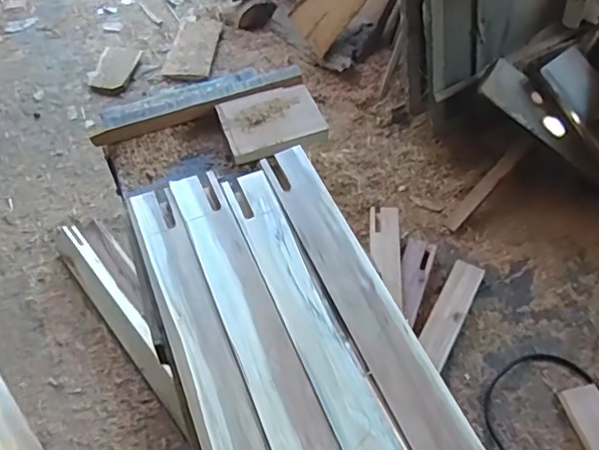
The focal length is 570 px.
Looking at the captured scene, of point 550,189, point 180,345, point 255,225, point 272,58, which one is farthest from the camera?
point 272,58

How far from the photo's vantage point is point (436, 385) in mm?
572

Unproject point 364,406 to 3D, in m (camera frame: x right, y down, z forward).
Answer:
(0.064, 0.179, 0.565)

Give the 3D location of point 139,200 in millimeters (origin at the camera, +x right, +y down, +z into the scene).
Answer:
(-209, -32, 748)

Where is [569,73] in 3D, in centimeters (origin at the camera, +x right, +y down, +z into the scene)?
(58.7, -32.8, 125.2)

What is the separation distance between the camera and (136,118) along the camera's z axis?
2.817 feet

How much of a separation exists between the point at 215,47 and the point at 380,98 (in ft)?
1.900

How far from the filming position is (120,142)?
2.781ft

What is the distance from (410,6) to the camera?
1.235m

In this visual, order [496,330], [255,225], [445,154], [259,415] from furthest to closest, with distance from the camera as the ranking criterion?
[445,154], [496,330], [255,225], [259,415]

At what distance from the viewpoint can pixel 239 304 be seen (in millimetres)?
642

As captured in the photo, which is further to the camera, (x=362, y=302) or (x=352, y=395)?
(x=362, y=302)

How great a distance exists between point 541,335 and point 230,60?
117.8 centimetres

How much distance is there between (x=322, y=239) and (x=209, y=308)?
0.158 meters

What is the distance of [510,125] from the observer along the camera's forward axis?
4.135ft

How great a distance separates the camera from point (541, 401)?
3.501 ft

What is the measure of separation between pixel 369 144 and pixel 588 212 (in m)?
0.532

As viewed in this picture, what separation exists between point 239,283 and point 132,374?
2.014ft

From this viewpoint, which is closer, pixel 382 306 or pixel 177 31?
pixel 382 306

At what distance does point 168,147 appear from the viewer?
0.845 m

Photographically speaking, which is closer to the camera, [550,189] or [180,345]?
[180,345]

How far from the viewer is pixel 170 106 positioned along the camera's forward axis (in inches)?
34.10

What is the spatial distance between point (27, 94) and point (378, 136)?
103.7cm
